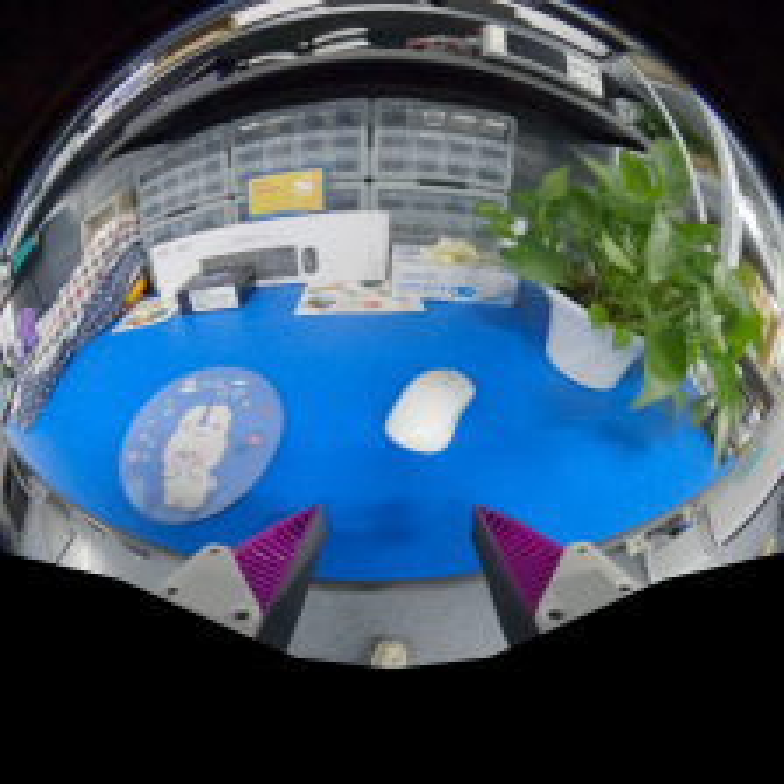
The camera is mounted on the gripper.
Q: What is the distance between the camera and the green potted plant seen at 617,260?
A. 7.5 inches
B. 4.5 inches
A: A
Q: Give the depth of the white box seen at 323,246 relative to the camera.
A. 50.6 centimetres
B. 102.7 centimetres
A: A
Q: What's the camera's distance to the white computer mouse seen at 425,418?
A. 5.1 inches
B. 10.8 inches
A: B
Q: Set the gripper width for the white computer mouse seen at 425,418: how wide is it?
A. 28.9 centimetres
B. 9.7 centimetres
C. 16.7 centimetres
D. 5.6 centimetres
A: D
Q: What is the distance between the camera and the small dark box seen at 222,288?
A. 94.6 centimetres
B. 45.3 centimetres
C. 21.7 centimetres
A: B
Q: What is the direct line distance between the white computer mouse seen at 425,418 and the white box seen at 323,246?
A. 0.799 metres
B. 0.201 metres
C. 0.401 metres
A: C
